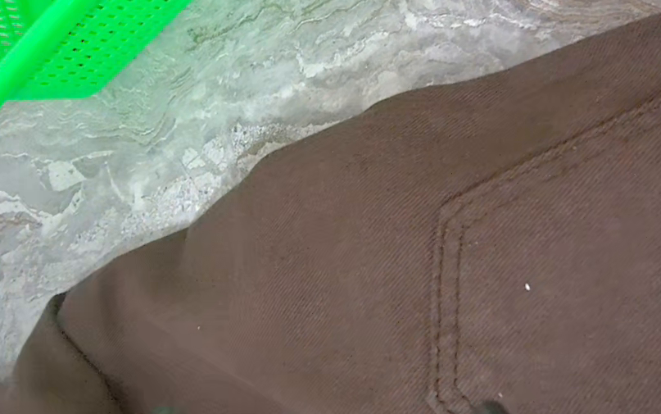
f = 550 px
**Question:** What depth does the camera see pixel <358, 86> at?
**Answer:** 11.3 in

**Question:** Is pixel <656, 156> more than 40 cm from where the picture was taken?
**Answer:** No

